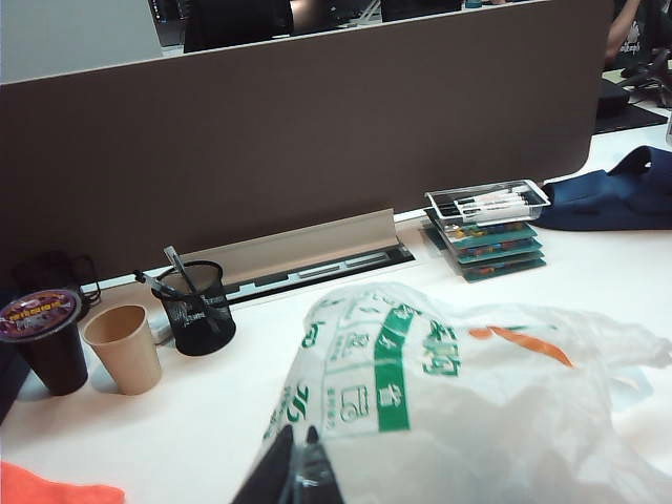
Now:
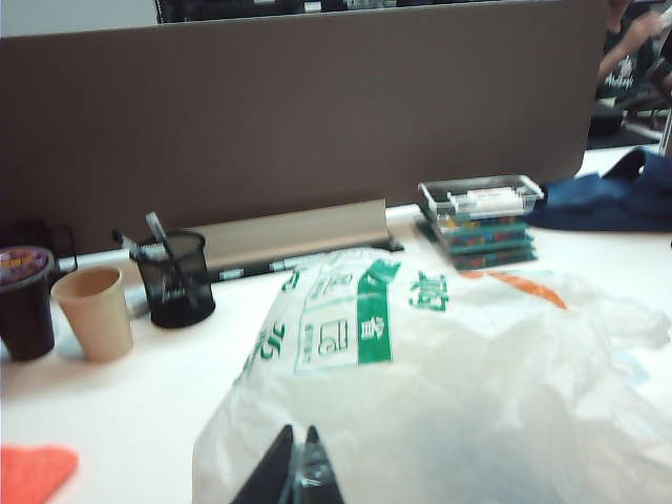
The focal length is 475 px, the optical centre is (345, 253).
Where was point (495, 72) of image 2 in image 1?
[498, 76]
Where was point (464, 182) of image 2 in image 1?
[471, 189]
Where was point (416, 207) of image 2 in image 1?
[423, 212]
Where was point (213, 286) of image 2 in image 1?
[231, 308]
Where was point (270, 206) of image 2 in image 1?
[281, 221]
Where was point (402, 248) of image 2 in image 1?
[412, 258]
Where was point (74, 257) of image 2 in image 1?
[96, 283]
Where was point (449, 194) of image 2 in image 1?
[456, 203]
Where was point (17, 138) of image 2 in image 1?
[33, 176]
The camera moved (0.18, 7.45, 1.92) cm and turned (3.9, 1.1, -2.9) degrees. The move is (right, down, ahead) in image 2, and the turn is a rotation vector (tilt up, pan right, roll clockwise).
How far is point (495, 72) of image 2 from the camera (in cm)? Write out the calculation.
Same point in image 1: (498, 76)
Lens distortion: small
Corrected for the turn = (498, 76) rotated by (-3.9, -1.1, 2.9) degrees = (492, 120)
Parallax in y = 120 - 72 = 48 px
Pixels from centre = 120 - 253 = -133 px
Depth = (focal length * move down - pixels from centre * move ahead) / parallax = (475 * 7.45 - (-133) * 1.92) / 48 = (3538.75 - (-255.36)) / 48 = 3794.11 / 48 = 79.0 cm
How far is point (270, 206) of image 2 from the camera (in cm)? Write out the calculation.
Same point in image 1: (281, 221)
Lens distortion: small
Corrected for the turn = (281, 221) rotated by (-3.9, -1.1, 2.9) degrees = (273, 250)
Parallax in y = 250 - 206 = 44 px
Pixels from centre = 250 - 253 = -3 px
Depth = (focal length * move down - pixels from centre * move ahead) / parallax = (475 * 7.45 - (-3) * 1.92) / 44 = (3538.75 - (-5.76)) / 44 = 3544.51 / 44 = 80.6 cm
